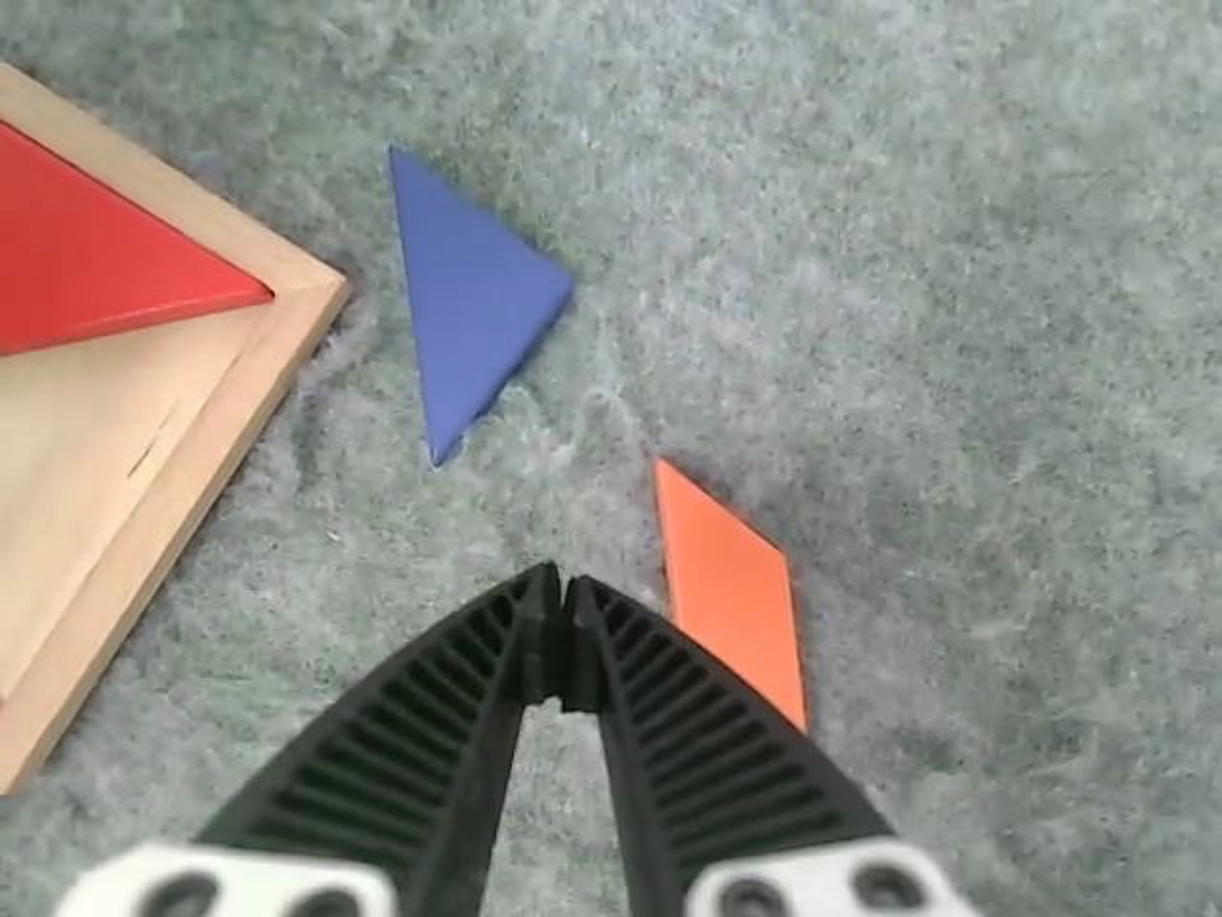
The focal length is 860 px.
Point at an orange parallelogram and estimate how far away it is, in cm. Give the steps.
Position in the image: (730, 595)
Endpoints: (671, 603), (791, 588)
Span in pixels = sqrt((791 - 671)^2 + (603 - 588)^2) = 121 px
Real span: about 2.6 cm
Depth = focal length * real span / span in pixels = 860 * 2.6 / 121 = 18.5 cm
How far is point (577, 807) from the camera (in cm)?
18.7
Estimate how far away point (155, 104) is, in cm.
18.3
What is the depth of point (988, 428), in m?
0.198
